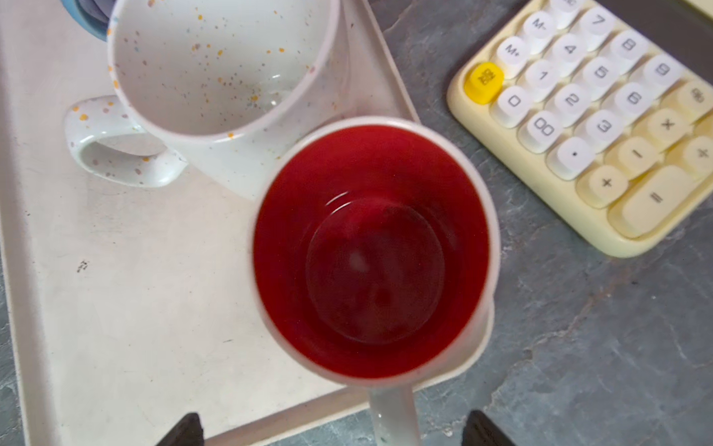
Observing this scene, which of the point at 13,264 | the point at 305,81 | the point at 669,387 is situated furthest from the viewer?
the point at 13,264

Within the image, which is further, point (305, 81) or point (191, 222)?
point (191, 222)

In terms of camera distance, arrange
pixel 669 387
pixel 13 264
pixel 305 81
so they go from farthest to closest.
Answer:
pixel 13 264 → pixel 669 387 → pixel 305 81

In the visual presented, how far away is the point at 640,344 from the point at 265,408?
193 millimetres

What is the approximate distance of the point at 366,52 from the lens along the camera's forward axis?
0.22m

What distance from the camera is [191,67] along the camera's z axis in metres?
0.16

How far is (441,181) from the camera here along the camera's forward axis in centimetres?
13.6

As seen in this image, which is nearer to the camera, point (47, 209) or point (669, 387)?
point (669, 387)

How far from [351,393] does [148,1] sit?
0.627 ft

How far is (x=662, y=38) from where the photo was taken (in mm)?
185

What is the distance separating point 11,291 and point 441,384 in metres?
0.26

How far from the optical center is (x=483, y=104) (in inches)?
7.51

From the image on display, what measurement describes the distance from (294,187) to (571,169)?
13.4cm

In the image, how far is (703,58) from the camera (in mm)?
181

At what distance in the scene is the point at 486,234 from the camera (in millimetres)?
112

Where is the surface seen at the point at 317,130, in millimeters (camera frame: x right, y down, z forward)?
(-14, -31, 122)

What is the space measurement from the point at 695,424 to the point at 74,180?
0.37 m

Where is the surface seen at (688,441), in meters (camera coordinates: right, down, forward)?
(0.153, 0.096, 0.167)

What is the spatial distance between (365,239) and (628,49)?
0.16m

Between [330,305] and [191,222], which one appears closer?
[330,305]

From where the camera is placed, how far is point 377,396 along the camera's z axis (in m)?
0.11

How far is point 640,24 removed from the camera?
0.19 m

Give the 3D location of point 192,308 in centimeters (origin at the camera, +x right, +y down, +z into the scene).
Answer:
(-9.9, 4.8, 19.3)
